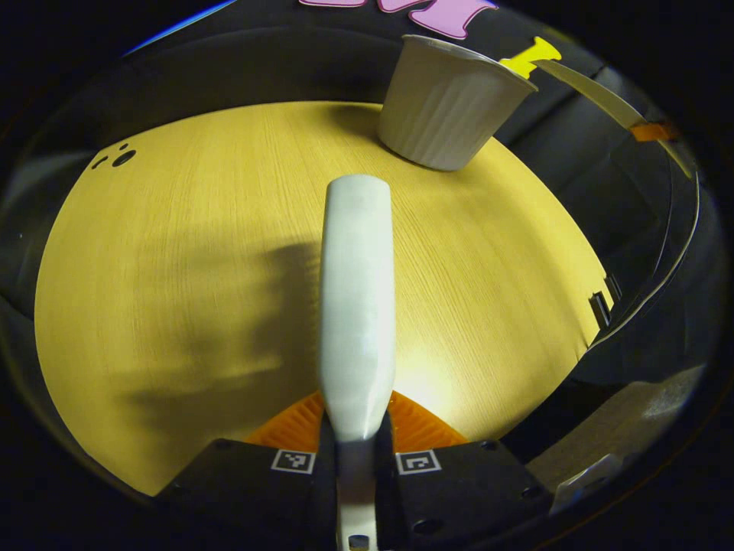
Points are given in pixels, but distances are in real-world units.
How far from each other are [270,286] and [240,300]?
0.03 meters

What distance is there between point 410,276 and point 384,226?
0.10 meters

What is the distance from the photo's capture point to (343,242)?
0.356ft

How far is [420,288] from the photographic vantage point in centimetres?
20.2

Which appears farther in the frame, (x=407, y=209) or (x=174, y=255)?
(x=407, y=209)

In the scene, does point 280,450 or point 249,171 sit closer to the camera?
point 280,450

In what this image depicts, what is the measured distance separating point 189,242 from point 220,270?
0.04 meters

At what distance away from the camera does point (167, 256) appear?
0.15m

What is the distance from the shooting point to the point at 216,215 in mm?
177

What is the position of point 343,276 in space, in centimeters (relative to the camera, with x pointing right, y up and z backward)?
(-1.0, -0.1, -10.3)

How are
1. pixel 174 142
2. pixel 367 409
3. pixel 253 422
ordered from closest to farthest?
pixel 367 409, pixel 253 422, pixel 174 142

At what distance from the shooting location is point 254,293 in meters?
0.16

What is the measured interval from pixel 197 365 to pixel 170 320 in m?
0.04

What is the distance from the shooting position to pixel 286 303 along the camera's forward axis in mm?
168

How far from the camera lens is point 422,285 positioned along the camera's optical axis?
20.4 centimetres

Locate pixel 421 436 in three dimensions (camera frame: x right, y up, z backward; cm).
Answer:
(2.4, -7.4, -7.8)

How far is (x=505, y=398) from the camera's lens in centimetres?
18.4

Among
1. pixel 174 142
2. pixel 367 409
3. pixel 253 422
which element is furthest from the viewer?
pixel 174 142

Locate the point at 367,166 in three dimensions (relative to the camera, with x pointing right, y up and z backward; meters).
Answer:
(0.002, 0.138, -0.249)

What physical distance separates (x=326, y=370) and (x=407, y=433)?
47mm

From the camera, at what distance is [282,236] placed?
0.615 ft

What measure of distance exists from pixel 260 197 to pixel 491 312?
0.25 metres
